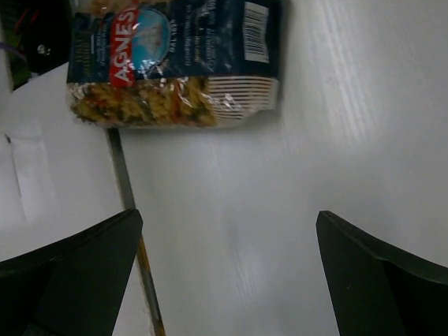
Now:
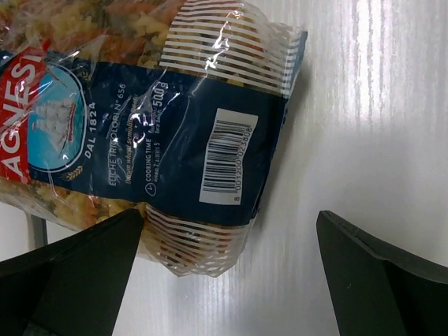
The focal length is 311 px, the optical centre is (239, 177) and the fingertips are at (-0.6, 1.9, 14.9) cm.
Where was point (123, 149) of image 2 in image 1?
[193, 39]
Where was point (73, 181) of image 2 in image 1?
[163, 71]
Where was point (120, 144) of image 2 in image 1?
[191, 37]
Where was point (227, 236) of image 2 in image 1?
[267, 82]
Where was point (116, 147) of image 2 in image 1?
[189, 40]
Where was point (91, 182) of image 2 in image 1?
[174, 67]
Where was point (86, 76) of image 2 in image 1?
[164, 9]
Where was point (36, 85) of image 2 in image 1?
[135, 21]
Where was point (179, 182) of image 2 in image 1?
[231, 51]
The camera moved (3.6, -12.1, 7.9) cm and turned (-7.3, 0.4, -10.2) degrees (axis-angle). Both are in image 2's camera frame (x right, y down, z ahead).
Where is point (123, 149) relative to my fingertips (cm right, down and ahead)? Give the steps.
Same point in image 1: (193, 39)
Lens distortion: small
With the camera's turn undone = (193, 39) rotated by (7.3, -0.4, 10.2) degrees = (218, -18)
Disparity in y = -18 − 149 = -167 px
Pixels from centre = -18 − 177 = -195 px
Depth = (focal length × move down − pixels from centre × move ahead) / disparity = (311 × (-12.1) − (-195) × 7.9) / (-167) = (-3763.1 − (-1540.5)) / (-167) = -2222.6 / (-167) = 13.3 cm
Right of the camera = (x − centre x) × depth / focal length = (123 − 239) × 13.3 / 311 = -5.0 cm
Down from the camera = (y − centre y) × depth / focal length = (149 − 177) × 13.3 / 311 = -1.2 cm
From the fingertips = (right, down, depth) − fingertips = (-5.0, -1.2, 13.3) − (-0.6, 1.9, 14.9) = (-4.4, -3.1, -1.6) cm
Between the fingers? no
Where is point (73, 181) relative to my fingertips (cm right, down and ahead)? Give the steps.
Same point in image 1: (163, 71)
Lens distortion: small
With the camera's turn undone = (163, 71) rotated by (7.3, -0.4, 10.2) degrees = (181, 11)
Disparity in y = 11 − 181 = -170 px
Pixels from centre = 11 − 177 = -166 px
Depth = (focal length × move down − pixels from centre × move ahead) / disparity = (311 × (-12.1) − (-166) × 7.9) / (-170) = (-3763.1 − (-1311.4)) / (-170) = -2451.7 / (-170) = 14.4 cm
Right of the camera = (x − centre x) × depth / focal length = (73 − 239) × 14.4 / 311 = -7.7 cm
Down from the camera = (y − centre y) × depth / focal length = (181 − 177) × 14.4 / 311 = 0.2 cm
From the fingertips = (right, down, depth) − fingertips = (-7.7, 0.2, 14.4) − (-0.6, 1.9, 14.9) = (-7.1, -1.7, -0.5) cm
Between the fingers? no
